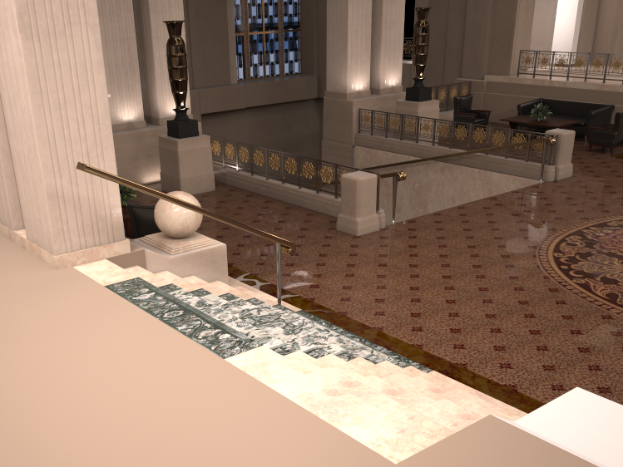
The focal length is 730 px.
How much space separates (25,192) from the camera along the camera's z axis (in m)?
6.70

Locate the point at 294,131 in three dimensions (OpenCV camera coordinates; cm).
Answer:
(-61, -335, 2535)

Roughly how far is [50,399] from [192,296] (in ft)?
6.87

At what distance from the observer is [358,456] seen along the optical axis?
12.1 feet

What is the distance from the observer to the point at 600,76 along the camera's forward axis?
20225 millimetres

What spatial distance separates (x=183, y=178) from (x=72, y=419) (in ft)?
29.6

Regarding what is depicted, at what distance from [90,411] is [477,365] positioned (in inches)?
152

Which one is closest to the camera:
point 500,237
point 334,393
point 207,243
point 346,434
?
point 346,434

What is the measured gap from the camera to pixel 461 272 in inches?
360

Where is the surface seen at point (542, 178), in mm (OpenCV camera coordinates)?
(4098, -944, 13591)

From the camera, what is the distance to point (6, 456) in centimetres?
369

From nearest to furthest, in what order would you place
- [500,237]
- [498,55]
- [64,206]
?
[64,206]
[500,237]
[498,55]

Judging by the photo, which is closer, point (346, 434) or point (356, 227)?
point (346, 434)

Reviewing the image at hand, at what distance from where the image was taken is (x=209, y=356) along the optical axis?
15.8 feet

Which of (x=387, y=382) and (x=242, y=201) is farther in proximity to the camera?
(x=242, y=201)

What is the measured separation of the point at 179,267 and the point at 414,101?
10.3 meters

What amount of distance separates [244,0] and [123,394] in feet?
67.9

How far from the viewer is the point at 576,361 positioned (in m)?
6.83

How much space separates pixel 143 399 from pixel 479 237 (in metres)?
7.11

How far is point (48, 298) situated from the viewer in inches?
230

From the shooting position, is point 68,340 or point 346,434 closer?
point 346,434

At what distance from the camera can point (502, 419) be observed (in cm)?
414

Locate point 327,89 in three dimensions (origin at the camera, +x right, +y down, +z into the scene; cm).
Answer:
(34, -325, 1753)
